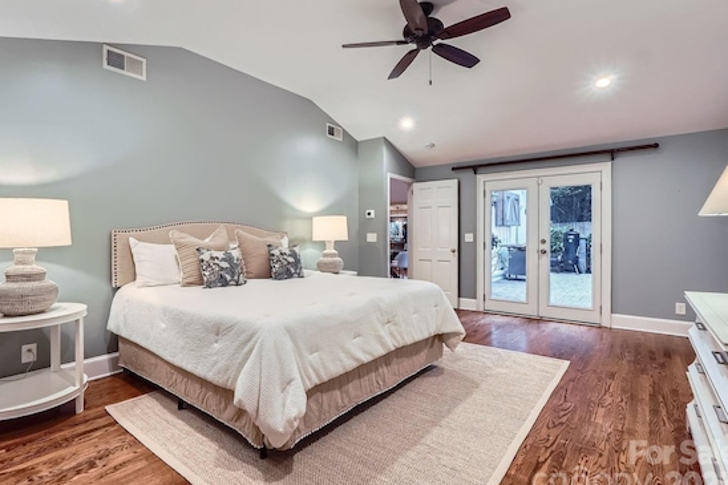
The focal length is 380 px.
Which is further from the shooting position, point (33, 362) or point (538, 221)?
point (538, 221)

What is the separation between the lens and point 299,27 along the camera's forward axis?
3037 mm

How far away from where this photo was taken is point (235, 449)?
2.02m

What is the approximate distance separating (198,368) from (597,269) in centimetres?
477

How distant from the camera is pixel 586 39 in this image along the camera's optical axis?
318 cm

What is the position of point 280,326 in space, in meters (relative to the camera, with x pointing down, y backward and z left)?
(0.41, -1.87, 0.42)

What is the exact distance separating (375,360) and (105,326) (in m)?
2.24

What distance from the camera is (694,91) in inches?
148

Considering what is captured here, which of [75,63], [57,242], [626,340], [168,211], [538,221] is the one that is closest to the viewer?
[57,242]

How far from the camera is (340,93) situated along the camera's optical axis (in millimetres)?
4457

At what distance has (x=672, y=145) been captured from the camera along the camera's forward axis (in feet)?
14.7

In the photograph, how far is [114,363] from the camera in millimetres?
3055

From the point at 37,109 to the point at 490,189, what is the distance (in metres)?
5.15

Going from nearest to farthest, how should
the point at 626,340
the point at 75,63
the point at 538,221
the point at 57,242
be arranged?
the point at 57,242 < the point at 75,63 < the point at 626,340 < the point at 538,221

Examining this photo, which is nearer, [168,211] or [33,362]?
[33,362]

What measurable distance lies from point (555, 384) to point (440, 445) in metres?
1.38

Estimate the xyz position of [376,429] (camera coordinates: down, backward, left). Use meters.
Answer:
(1.10, -2.28, -0.07)

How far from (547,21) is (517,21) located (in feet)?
0.74

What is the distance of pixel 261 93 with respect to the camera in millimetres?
4212

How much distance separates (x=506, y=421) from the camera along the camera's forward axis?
241 centimetres

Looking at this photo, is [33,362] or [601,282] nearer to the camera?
[33,362]

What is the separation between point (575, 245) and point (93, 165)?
5.36 meters

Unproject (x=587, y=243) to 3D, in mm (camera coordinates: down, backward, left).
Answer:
(10, -4989, -2813)
